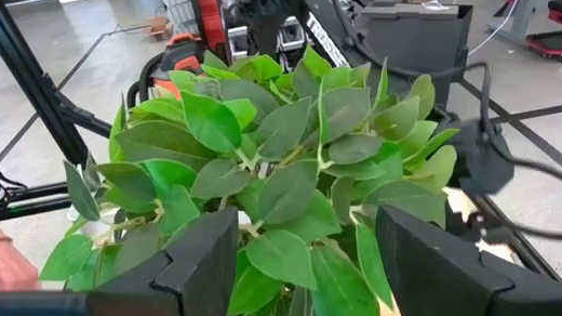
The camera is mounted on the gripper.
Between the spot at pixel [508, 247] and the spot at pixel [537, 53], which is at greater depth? the spot at pixel [537, 53]
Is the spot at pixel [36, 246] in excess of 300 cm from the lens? nope
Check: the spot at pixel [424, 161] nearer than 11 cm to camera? nope
